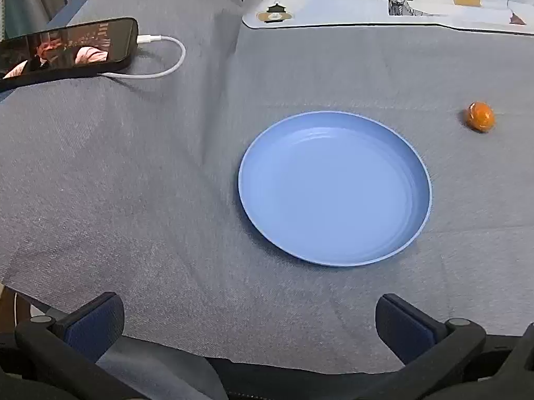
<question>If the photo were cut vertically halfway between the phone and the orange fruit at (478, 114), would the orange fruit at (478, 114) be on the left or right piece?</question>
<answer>Right.</answer>
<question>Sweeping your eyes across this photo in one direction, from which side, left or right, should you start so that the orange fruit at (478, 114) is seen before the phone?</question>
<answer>Right.</answer>
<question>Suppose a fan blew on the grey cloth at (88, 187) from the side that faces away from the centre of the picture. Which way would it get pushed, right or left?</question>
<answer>Right.</answer>
